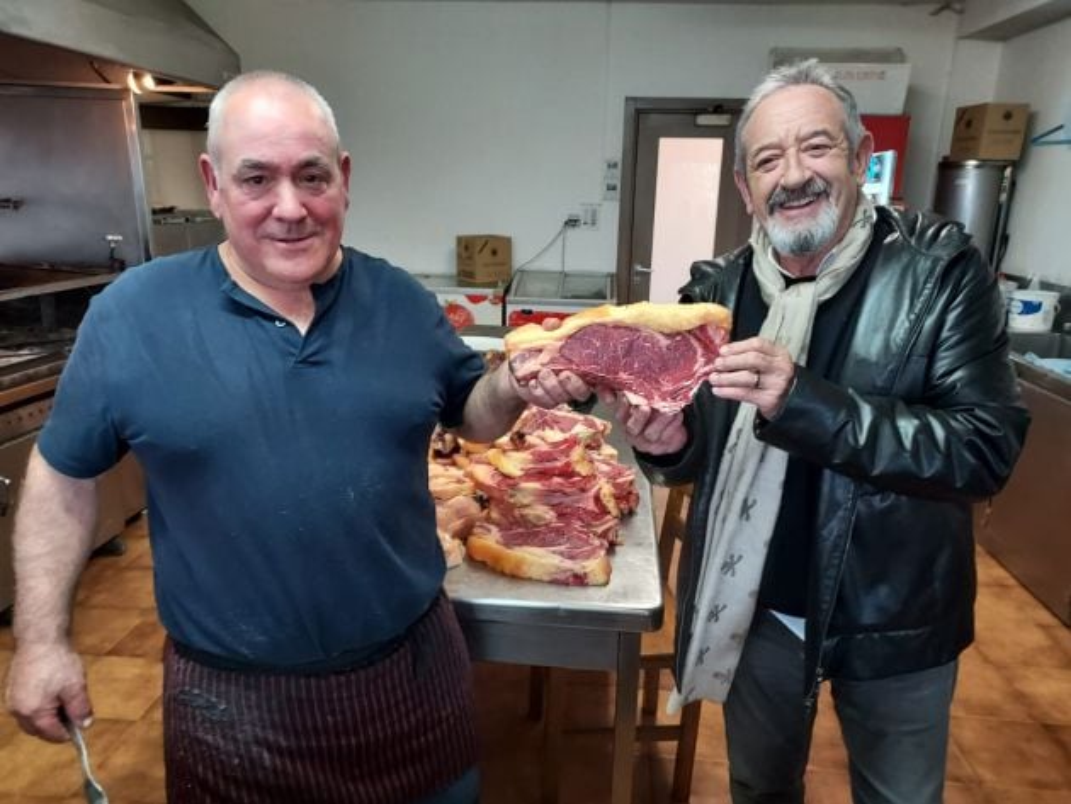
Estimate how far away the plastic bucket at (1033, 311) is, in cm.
392.4
